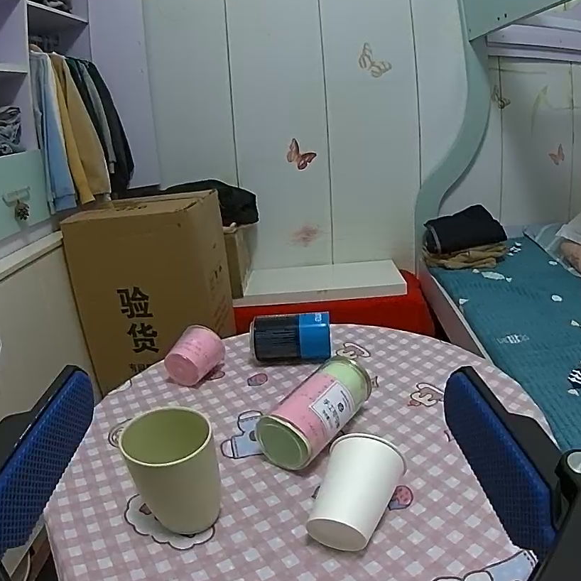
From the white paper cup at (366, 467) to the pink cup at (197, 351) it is 310 mm.
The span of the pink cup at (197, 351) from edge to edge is 60 mm.
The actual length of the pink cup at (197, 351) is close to 90 mm.
